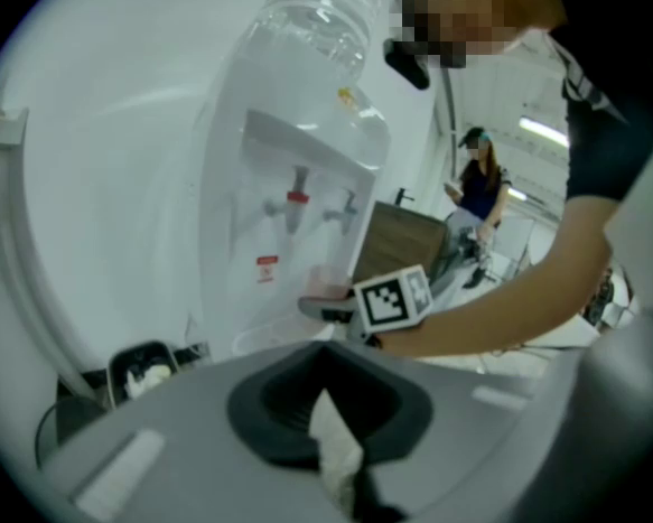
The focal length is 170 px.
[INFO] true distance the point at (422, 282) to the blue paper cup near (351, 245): Blue paper cup not visible
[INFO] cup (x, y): (325, 282)
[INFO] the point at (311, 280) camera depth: 0.295 m
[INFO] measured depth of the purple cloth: Not in view
